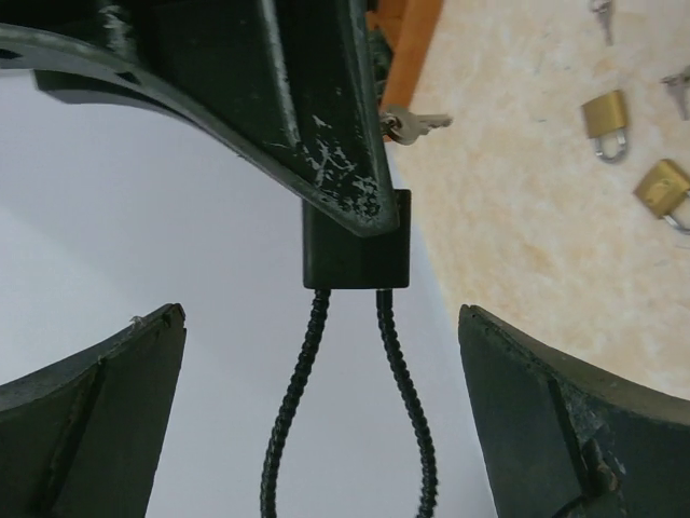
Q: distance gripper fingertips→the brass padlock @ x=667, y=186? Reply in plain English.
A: Right now, the brass padlock @ x=667, y=186 is 34.0 centimeters from the gripper tips.
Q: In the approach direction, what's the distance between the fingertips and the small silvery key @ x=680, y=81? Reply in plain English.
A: Depth-wise, along the approach, the small silvery key @ x=680, y=81 lies in front of the fingers by 23.7 centimeters.
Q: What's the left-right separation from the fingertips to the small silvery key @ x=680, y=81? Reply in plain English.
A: Centering the tool tip on the small silvery key @ x=680, y=81 calls for a sideways translation of 26.4 centimeters to the right.
